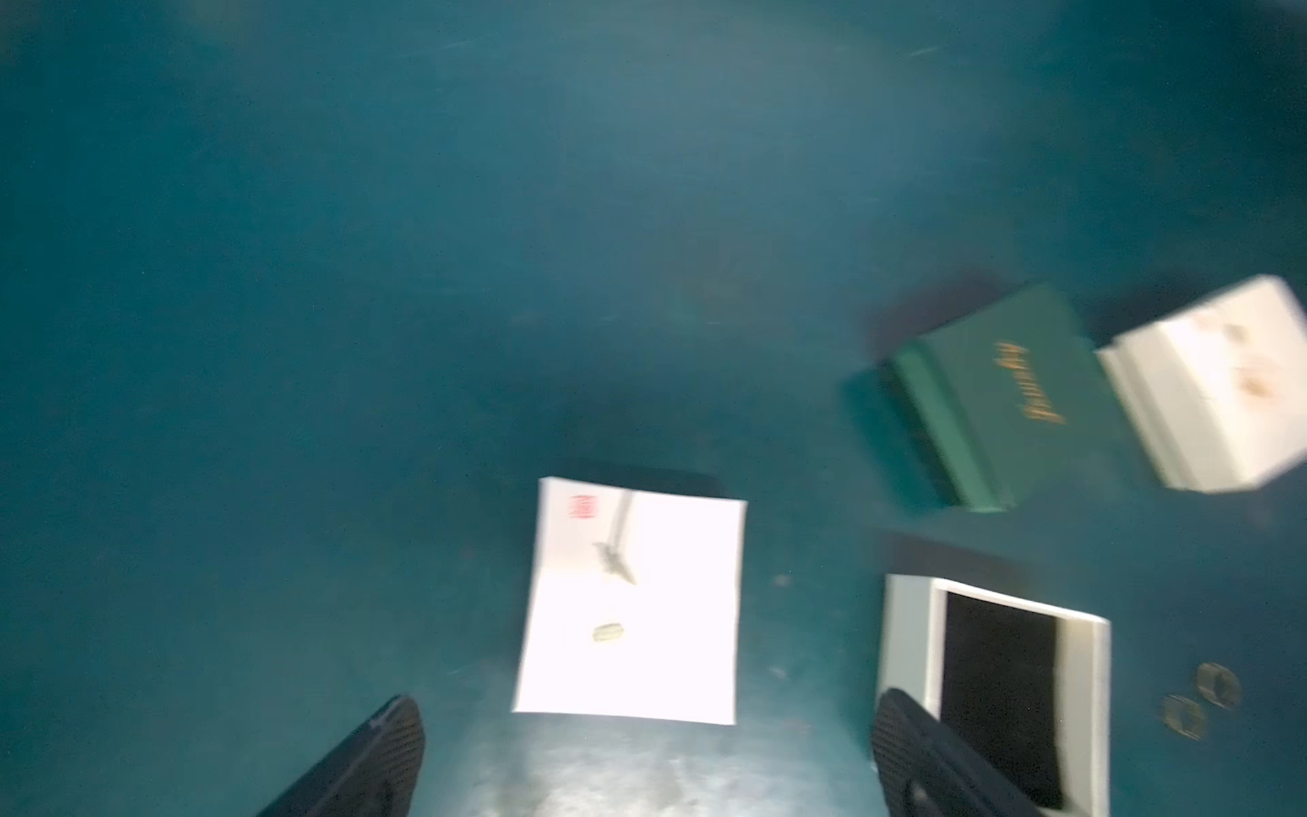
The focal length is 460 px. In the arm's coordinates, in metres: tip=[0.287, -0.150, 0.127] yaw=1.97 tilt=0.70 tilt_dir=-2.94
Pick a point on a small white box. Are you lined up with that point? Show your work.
Small white box: at (914, 594)
Spot straight below the gripper: (609, 616)
Offset right in the picture: about 0.144 m
Offset up in the picture: about 0.005 m
Picture right, in the arm's axes = (cos(yaw), sin(yaw)) = (cos(1.97), sin(1.97)) = (-0.389, 0.921)
Picture up, in the arm's axes = (-sin(yaw), cos(yaw)) = (-0.921, -0.389)
Move = offset right * picture right + offset up * picture up = 0.144 * (-0.389, 0.921) + 0.005 * (-0.921, -0.389) = (-0.061, 0.131) m
Goal = tip + move = (0.287, -0.150) + (-0.061, 0.131) = (0.226, -0.019) m
Distance to move = sqrt((-0.061)^2 + 0.131^2) = 0.145 m
Lined up (within 0.02 m)? 0.145 >= 0.02, so no
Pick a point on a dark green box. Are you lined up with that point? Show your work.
Dark green box: at (1005, 395)
Spot straight below the gripper: (609, 616)
Offset right in the picture: about 0.185 m
Offset up in the picture: about 0.090 m
Picture right, in the arm's axes = (cos(yaw), sin(yaw)) = (cos(1.97), sin(1.97)) = (-0.389, 0.921)
Picture up, in the arm's axes = (-sin(yaw), cos(yaw)) = (-0.921, -0.389)
Move = offset right * picture right + offset up * picture up = 0.185 * (-0.389, 0.921) + 0.090 * (-0.921, -0.389) = (-0.155, 0.135) m
Goal = tip + move = (0.287, -0.150) + (-0.155, 0.135) = (0.132, -0.015) m
Distance to move = sqrt((-0.155)^2 + 0.135^2) = 0.206 m
Lined up (within 0.02 m)? 0.206 >= 0.02, so no
